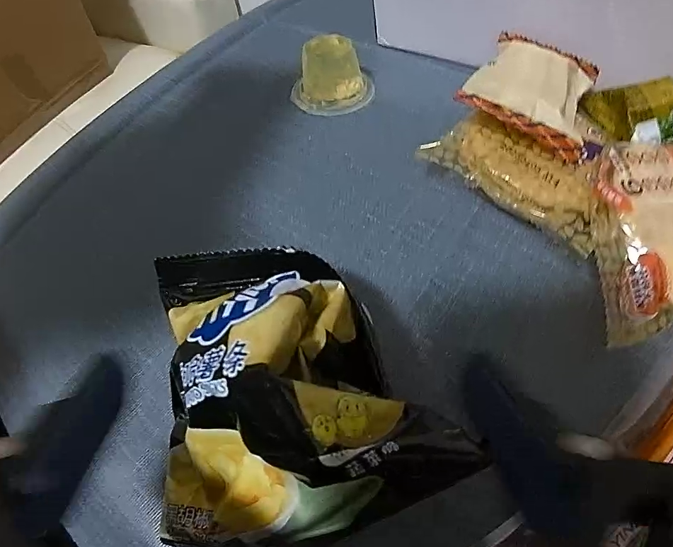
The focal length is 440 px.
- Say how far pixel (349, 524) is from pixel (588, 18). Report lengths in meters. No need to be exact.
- about 0.24 meters
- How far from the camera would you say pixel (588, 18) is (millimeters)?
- about 167 millimeters
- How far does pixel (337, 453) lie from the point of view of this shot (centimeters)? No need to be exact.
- about 8 centimeters
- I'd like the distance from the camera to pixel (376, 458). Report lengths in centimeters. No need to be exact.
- about 8 centimeters
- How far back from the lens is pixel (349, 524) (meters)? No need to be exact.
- about 0.09 meters
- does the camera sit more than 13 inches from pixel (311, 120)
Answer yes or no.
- no
